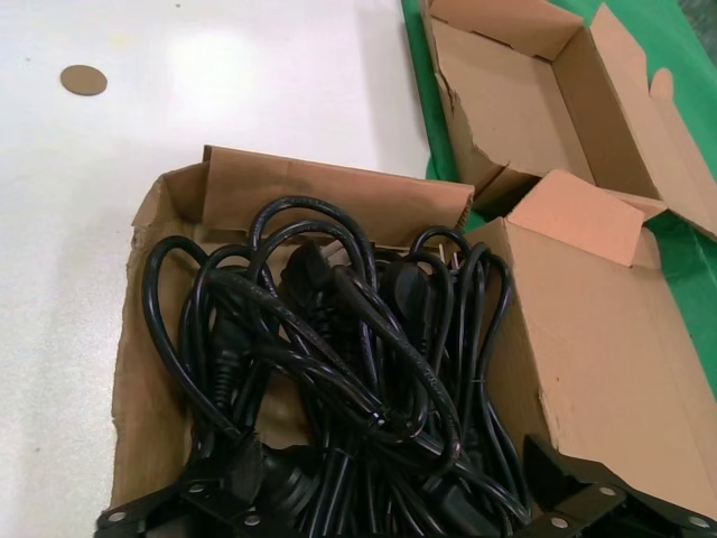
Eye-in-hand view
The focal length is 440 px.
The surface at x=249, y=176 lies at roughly 0.243 m from the camera.
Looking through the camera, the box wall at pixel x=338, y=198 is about 0.271 m away.
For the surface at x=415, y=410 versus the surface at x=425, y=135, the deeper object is the surface at x=425, y=135.
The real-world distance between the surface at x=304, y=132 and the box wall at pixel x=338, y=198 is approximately 0.095 m.
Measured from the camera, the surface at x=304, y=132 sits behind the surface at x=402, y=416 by 0.130 m.
